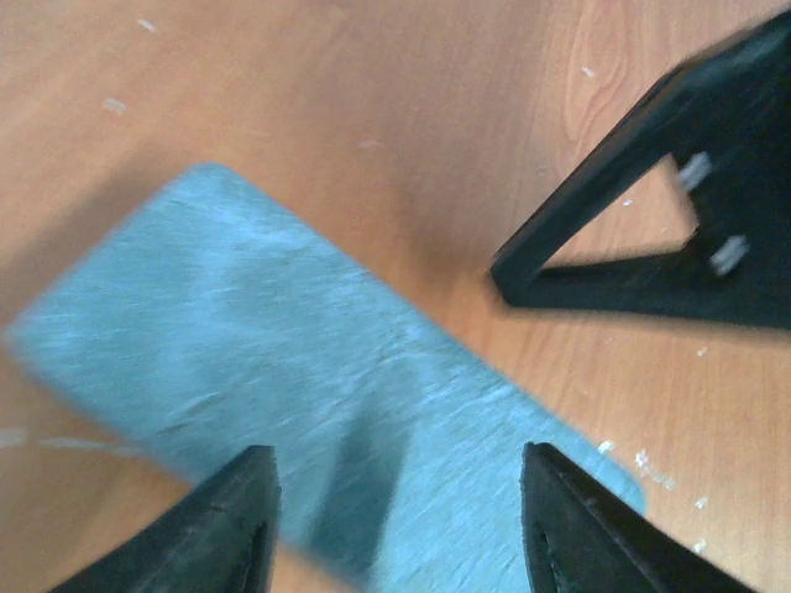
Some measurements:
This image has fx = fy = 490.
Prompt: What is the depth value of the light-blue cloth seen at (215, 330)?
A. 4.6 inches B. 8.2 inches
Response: A

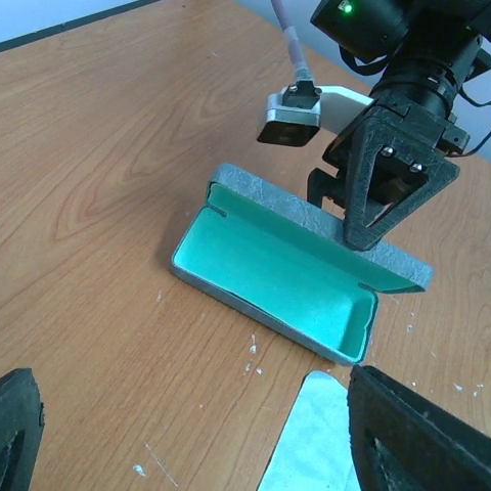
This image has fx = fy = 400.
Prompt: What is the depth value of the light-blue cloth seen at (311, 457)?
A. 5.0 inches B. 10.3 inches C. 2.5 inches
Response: B

